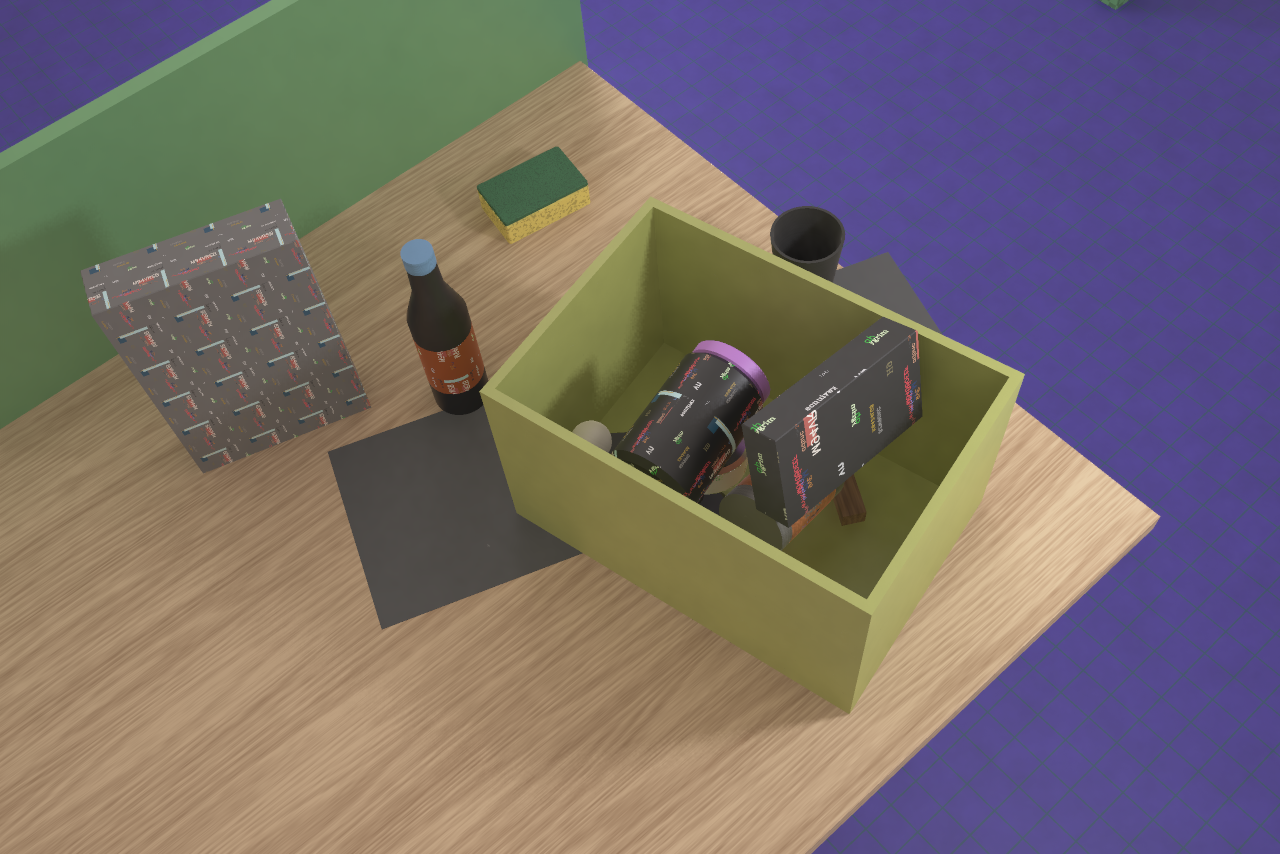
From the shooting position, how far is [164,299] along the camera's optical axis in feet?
3.666

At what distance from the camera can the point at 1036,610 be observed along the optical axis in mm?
1190

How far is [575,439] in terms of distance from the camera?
3.484 feet

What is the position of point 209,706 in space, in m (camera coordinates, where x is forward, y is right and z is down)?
(1.191, -0.402, 0.261)

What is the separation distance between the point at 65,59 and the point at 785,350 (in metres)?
2.020

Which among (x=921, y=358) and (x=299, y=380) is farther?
(x=299, y=380)

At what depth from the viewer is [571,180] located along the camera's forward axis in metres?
1.463

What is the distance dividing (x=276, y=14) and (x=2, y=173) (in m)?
0.302

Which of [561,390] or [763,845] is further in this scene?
[561,390]

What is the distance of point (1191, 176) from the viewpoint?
2.261 metres

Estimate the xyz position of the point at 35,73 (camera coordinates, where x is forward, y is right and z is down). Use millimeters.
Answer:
(2598, -1230, -719)

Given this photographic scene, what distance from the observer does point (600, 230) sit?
1.470 m

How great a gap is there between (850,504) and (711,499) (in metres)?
0.135

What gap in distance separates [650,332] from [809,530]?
0.266m

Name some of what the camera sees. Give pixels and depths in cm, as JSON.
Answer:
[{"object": "box", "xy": [833, 420], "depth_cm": 105.1}]

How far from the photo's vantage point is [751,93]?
2439 mm

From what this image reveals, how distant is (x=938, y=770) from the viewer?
1.733 metres
